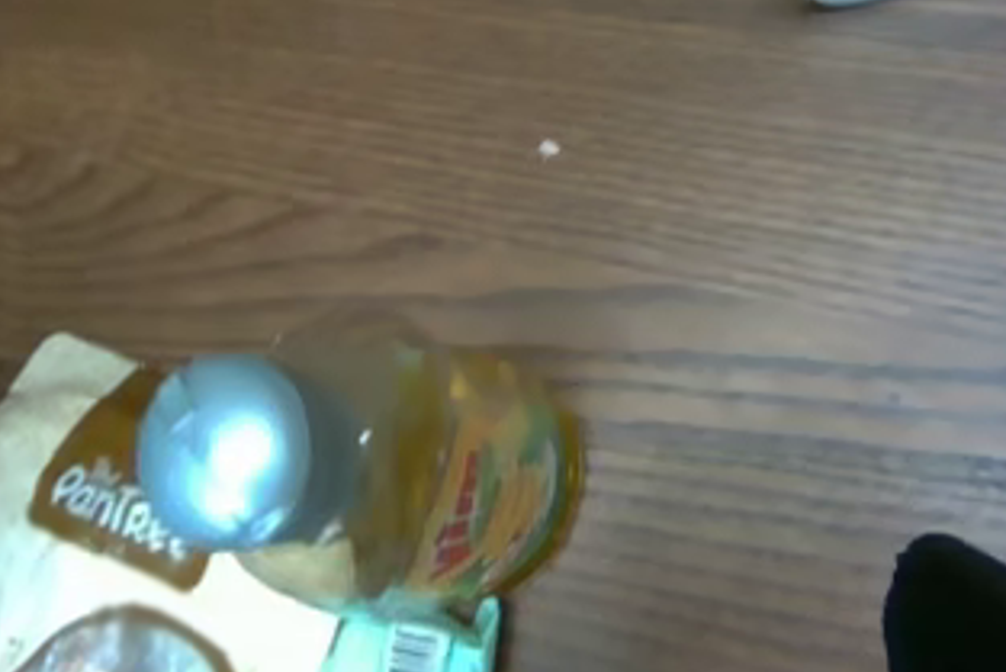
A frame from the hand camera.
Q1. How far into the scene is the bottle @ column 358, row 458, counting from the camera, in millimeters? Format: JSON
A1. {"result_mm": 177}

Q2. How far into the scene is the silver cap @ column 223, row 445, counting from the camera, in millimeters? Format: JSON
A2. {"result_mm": 157}

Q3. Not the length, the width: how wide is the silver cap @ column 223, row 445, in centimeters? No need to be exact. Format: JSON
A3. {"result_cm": 3}

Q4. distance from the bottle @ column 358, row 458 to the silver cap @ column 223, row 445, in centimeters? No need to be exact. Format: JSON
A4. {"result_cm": 3}

